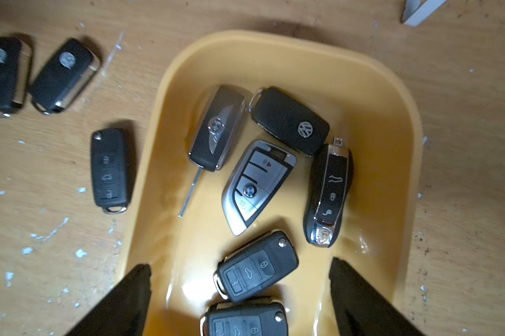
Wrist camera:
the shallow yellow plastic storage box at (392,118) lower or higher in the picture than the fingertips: higher
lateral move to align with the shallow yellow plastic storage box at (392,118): 103 mm to the right
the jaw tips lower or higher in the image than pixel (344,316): higher
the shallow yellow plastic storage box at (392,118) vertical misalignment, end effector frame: 40 mm up
